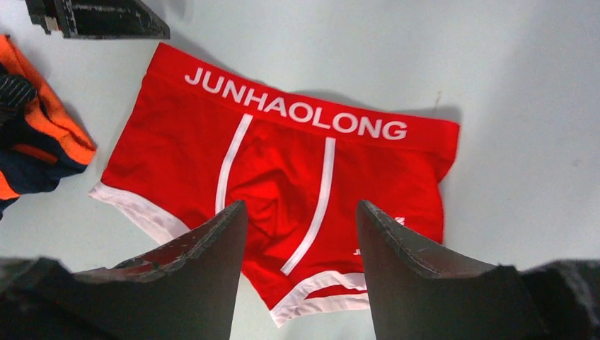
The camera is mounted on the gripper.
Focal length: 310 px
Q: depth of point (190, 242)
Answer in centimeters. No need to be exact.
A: about 9 centimeters
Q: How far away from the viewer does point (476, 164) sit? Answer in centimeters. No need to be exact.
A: about 30 centimeters
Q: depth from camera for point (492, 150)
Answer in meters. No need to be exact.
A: about 0.29 meters
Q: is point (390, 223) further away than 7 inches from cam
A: no
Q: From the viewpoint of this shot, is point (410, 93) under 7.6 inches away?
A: no
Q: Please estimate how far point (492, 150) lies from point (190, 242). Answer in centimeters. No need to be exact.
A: about 30 centimeters
